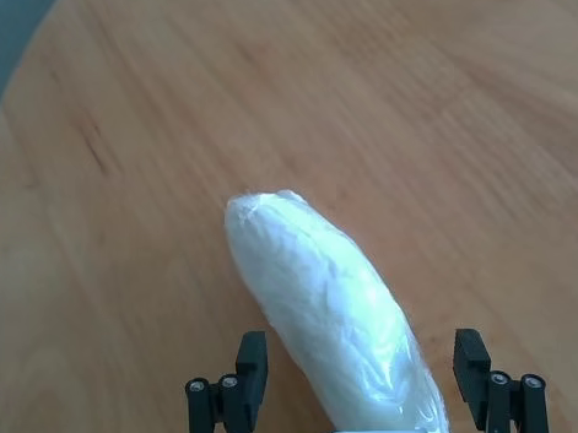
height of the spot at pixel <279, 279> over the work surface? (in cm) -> 4.3
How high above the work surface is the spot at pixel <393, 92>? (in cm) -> 0.0
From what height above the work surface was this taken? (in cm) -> 21.8
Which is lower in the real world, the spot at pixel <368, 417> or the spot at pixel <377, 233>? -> spot at pixel <377, 233>
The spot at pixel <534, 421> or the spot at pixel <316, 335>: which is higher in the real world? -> spot at pixel <534, 421>
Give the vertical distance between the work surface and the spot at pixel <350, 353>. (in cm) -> 4.5
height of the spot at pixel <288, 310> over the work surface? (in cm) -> 4.0
